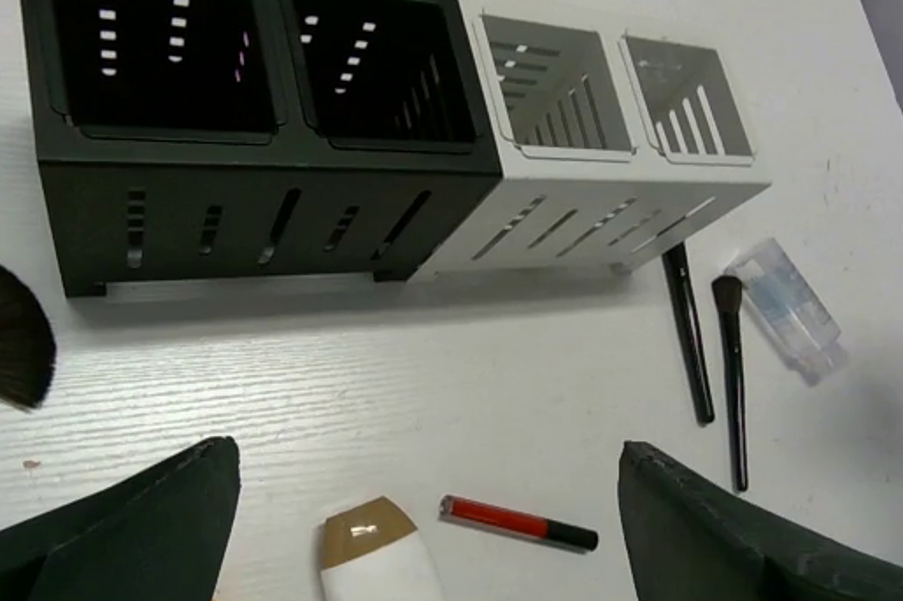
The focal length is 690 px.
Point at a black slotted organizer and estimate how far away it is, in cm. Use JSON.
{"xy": [249, 113], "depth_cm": 32.2}
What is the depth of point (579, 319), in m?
0.483
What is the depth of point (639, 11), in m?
0.604
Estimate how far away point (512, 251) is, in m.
0.414
